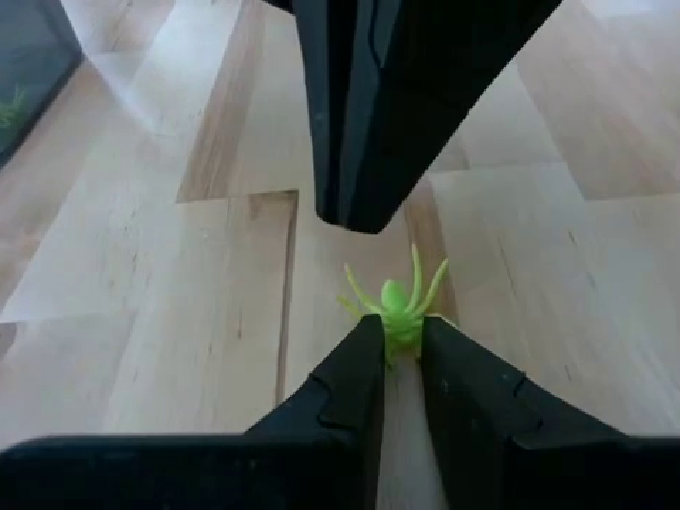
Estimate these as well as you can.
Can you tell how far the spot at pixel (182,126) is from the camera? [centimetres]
18.7 centimetres
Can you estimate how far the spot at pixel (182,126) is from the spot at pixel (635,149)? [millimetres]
165 millimetres
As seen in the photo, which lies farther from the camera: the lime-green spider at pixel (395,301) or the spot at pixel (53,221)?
the spot at pixel (53,221)
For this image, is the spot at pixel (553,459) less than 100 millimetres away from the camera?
yes
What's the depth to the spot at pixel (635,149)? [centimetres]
14.1 centimetres
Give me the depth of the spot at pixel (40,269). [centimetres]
14.8 centimetres
